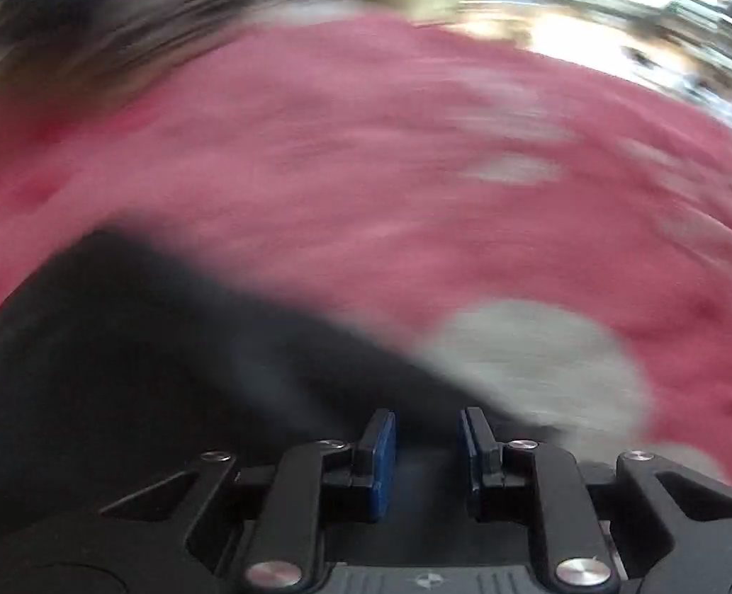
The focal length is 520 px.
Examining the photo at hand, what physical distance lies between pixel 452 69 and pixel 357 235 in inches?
9.33

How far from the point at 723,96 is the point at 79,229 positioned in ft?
6.94

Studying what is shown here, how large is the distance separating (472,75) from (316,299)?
282mm

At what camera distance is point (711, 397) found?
197 mm

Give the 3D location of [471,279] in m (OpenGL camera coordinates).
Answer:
(0.050, 0.008, -0.249)

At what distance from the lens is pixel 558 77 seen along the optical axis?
1.411ft

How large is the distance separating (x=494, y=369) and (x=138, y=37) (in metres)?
0.36

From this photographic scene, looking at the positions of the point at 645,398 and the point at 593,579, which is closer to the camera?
the point at 593,579

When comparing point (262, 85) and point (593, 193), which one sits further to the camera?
point (262, 85)

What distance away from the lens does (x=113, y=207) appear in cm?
27.8

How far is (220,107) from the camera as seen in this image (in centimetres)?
36.5

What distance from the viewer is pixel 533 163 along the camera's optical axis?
0.32 metres

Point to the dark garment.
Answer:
(151, 362)

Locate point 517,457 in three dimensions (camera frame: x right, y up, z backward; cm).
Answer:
(2.9, -3.2, -9.8)

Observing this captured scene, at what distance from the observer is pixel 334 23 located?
0.50 metres

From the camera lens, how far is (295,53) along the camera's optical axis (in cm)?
43.8

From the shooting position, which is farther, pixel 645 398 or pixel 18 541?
pixel 645 398

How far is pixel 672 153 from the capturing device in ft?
1.14
